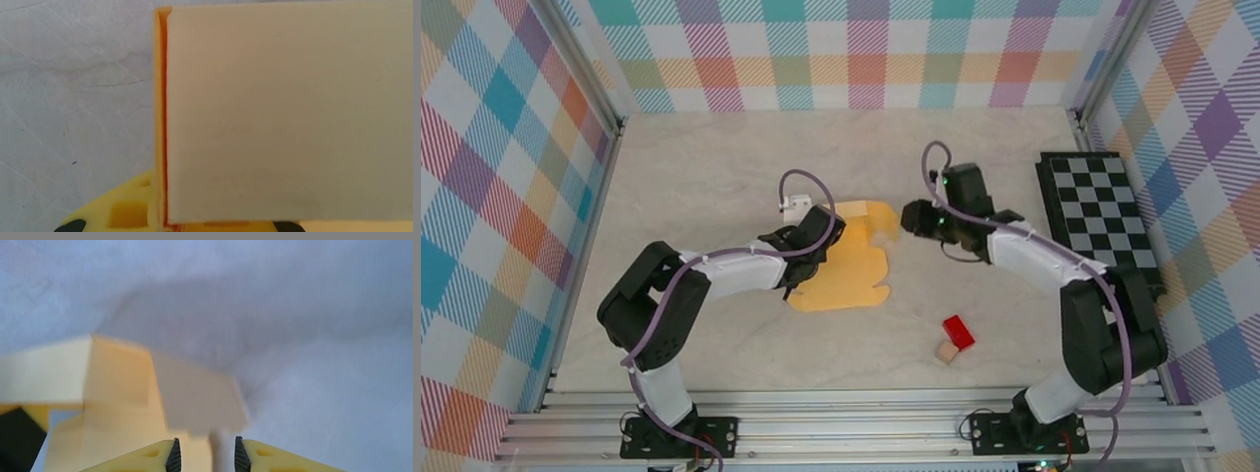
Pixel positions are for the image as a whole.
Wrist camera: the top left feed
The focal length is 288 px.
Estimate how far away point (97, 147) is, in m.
0.149
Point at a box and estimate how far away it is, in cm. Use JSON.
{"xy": [289, 116], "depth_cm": 5.2}
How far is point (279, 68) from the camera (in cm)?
5.4
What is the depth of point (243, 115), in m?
0.053
